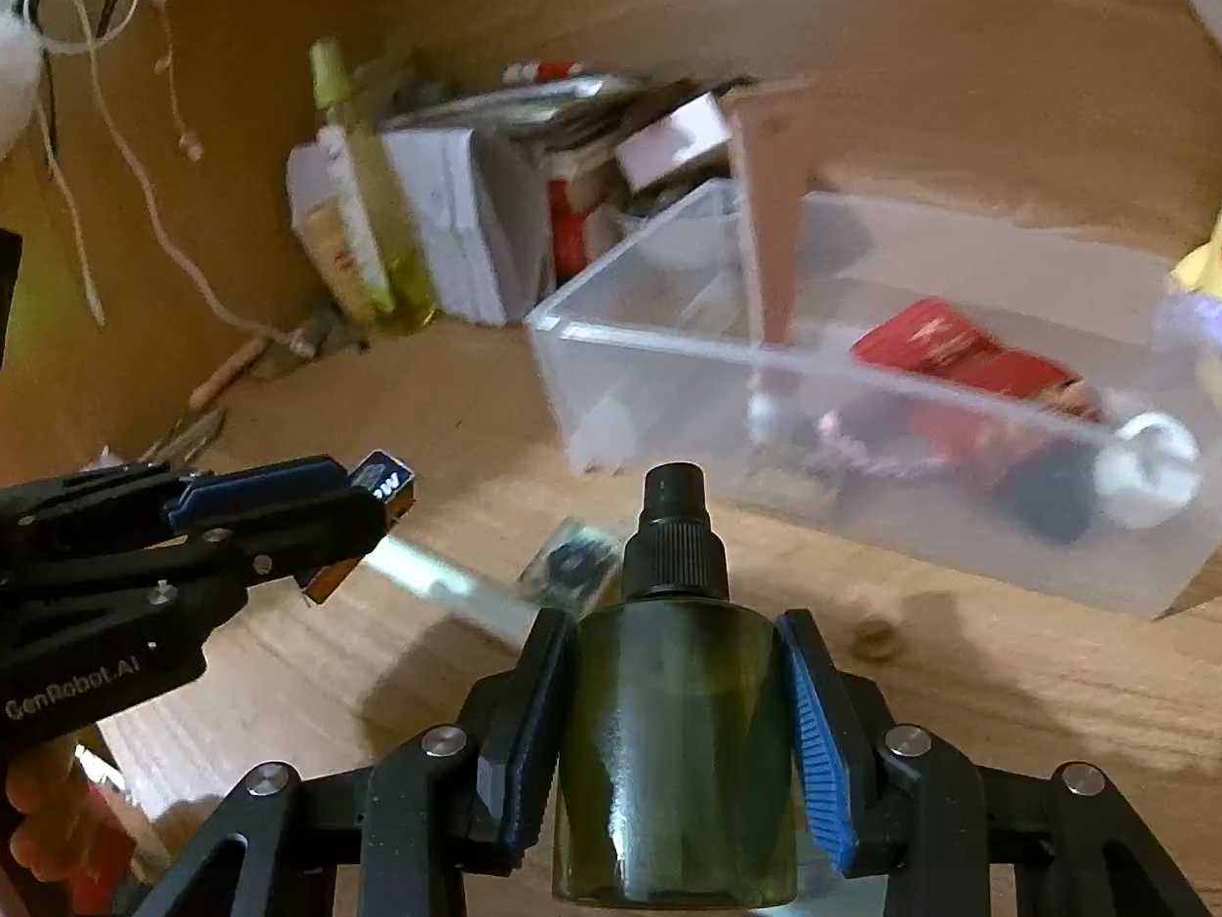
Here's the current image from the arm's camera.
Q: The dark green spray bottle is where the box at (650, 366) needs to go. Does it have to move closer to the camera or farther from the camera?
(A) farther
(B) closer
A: (B) closer
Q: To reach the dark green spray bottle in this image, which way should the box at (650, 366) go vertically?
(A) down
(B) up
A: (A) down
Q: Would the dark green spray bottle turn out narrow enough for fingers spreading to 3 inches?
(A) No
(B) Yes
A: (B) Yes
